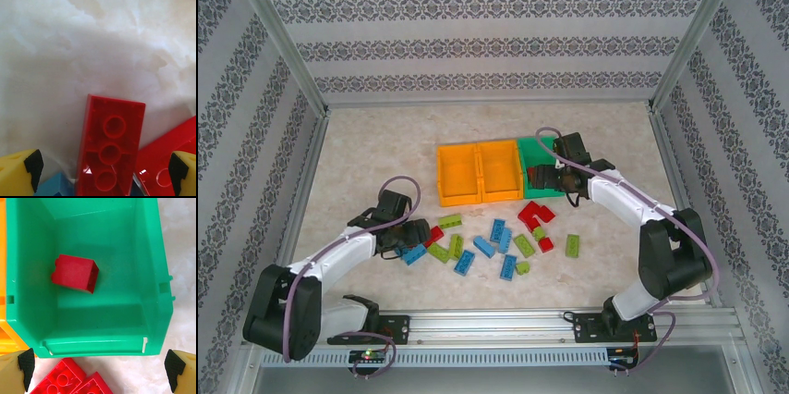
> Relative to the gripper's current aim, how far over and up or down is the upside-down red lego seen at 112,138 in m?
right by 0.004 meters / up by 0.010 meters
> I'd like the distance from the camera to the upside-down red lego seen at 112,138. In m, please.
0.093 meters
